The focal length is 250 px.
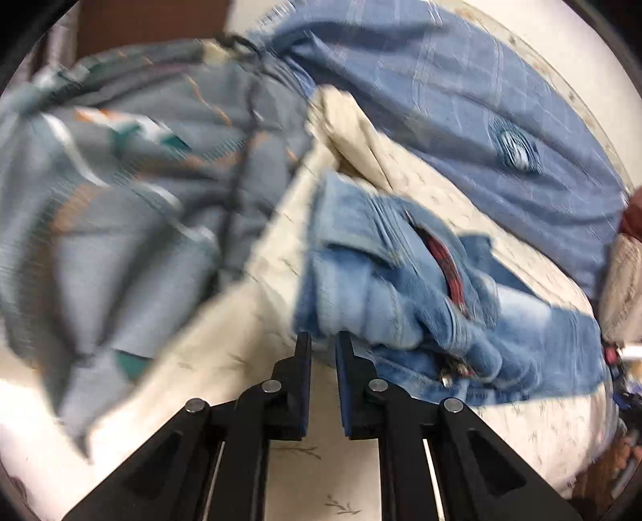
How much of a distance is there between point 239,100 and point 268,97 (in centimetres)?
8.9

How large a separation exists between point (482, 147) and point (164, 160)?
0.471m

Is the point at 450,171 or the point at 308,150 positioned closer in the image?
the point at 308,150

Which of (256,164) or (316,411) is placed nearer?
(316,411)

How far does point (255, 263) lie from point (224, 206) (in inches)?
1.95

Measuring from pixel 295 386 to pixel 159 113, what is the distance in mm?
213

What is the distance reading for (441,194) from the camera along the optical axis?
0.389m

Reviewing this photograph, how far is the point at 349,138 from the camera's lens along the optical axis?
260 millimetres

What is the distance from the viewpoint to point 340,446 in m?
0.136

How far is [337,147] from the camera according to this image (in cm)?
27.8

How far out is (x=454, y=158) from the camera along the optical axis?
36.9 centimetres

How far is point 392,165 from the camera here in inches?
13.66

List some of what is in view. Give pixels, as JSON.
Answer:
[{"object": "pants", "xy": [401, 297]}]

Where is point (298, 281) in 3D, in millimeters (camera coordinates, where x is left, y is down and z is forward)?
(17, 5, 200)

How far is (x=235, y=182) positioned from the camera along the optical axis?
17.7cm

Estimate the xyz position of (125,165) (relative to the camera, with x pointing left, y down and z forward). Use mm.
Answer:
(113, -64, 99)

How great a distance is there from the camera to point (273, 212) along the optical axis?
21.0 centimetres

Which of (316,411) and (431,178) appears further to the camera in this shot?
(431,178)
